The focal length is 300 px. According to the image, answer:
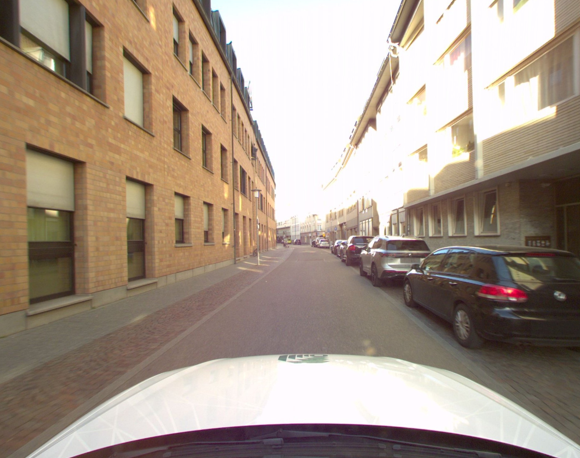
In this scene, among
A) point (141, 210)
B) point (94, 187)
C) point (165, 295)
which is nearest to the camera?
point (94, 187)

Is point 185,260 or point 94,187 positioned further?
point 185,260

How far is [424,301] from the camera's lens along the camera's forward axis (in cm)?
601

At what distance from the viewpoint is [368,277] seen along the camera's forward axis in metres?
11.2

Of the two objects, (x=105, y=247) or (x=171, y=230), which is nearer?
(x=105, y=247)

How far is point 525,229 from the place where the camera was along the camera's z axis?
812cm

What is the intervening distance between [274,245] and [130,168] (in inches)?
1802

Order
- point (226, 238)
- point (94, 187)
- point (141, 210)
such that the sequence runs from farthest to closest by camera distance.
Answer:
1. point (226, 238)
2. point (141, 210)
3. point (94, 187)

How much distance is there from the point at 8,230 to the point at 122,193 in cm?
341

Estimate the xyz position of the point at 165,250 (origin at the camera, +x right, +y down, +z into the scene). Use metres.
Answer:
(-4.47, 0.79, 11.10)

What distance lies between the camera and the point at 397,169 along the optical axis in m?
18.4

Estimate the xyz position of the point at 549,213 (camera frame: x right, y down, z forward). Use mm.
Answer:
(7086, -400, 8068)

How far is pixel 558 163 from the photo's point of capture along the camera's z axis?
6564mm

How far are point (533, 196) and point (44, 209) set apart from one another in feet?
40.0

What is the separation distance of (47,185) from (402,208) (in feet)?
52.4

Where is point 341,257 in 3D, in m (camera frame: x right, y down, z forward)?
(3.97, 2.19, 22.95)

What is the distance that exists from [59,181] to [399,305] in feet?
26.9

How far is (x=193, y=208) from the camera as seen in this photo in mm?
13709

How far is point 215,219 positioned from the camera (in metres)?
16.7

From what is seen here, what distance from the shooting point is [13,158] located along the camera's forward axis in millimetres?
5738

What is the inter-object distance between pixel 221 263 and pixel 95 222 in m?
9.89

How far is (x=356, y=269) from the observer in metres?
14.1

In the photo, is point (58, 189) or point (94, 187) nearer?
point (58, 189)
